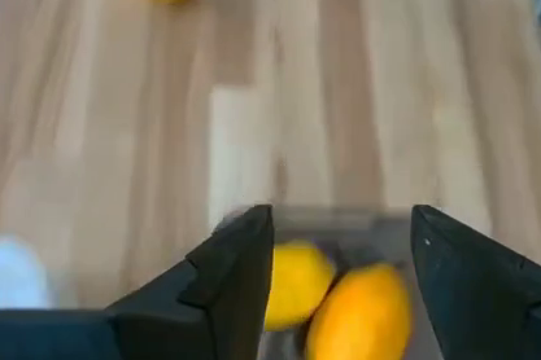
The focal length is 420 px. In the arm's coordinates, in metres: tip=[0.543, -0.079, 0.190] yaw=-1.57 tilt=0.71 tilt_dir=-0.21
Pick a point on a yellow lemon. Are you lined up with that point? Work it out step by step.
Yellow lemon: at (301, 266)
Spot straight below the gripper: (283, 270)
Offset right in the image: about 0.011 m
Offset up in the image: about 0.003 m
Image right, in the arm's axes = (cos(yaw), sin(yaw)) = (cos(-1.57), sin(-1.57)) = (0.001, -1.000)
Image up, in the arm's axes = (-sin(yaw), cos(yaw)) = (1.000, 0.001)
Move = offset right * image right + offset up * image up = 0.011 * (0.001, -1.000) + 0.003 * (1.000, 0.001) = (0.003, -0.011) m
New position = tip + move = (0.543, -0.079) + (0.003, -0.011) = (0.546, -0.090) m
Length of the move = sqrt(0.003^2 + (-0.011)^2) = 0.011 m
Lined up (within 0.02 m)? 0.011 < 0.02, so yes
